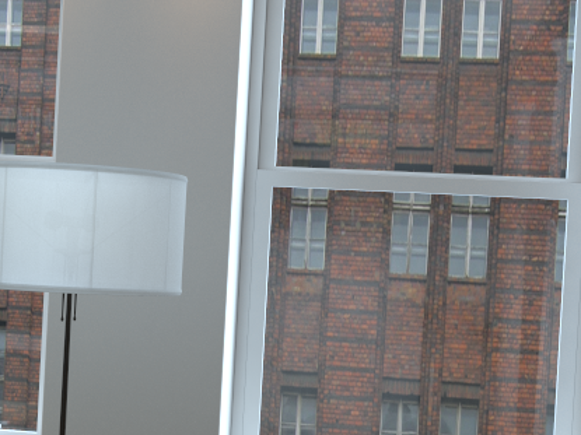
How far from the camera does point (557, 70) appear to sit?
4.99m

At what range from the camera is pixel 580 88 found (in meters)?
4.97

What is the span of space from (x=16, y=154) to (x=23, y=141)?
0.06 m

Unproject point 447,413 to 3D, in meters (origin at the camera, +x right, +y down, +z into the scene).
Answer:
(0.62, 0.78, 4.94)

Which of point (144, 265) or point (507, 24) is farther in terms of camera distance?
point (507, 24)

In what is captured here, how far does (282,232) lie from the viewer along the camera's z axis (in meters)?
5.02

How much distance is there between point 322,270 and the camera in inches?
197

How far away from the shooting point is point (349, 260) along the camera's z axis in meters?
4.99

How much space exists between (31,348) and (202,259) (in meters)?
0.92

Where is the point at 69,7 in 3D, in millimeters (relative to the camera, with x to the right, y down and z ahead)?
(-854, -808, 4788)

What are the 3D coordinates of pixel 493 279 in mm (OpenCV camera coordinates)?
(798, 245, 4942)

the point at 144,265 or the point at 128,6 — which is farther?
the point at 128,6

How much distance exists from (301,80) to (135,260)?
5.62 ft

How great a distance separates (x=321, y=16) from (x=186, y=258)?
1.16m

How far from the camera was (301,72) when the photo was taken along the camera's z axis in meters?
5.07

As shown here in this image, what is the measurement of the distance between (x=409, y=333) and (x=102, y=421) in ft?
4.14

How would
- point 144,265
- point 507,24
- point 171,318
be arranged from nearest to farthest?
1. point 144,265
2. point 171,318
3. point 507,24

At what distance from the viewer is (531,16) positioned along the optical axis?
16.4ft

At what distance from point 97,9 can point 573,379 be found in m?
2.34

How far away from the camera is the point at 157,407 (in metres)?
4.70

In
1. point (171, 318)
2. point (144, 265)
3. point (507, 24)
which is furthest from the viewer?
point (507, 24)

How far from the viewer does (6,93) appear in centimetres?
518

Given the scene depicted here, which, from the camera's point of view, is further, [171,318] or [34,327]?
[34,327]
